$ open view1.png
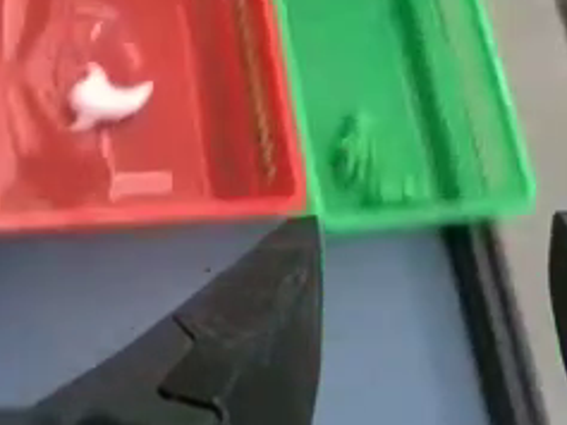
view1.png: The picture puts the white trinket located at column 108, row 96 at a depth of 12.1 inches.
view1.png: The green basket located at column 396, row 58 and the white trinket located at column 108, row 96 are 6.1 inches apart.
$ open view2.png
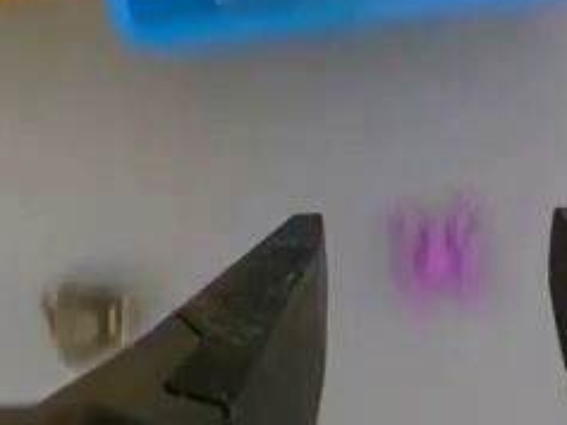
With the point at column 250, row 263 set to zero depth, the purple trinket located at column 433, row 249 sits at 5.0 inches.
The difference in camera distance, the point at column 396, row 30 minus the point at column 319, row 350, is 4.6 inches.
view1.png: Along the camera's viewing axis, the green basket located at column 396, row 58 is 15.5 inches out.
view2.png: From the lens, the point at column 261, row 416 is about 2.8 inches away.
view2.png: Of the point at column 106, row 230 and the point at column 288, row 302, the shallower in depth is the point at column 288, row 302.
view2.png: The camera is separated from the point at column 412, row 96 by 8.5 inches.
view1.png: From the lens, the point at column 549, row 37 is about 69.0 inches away.
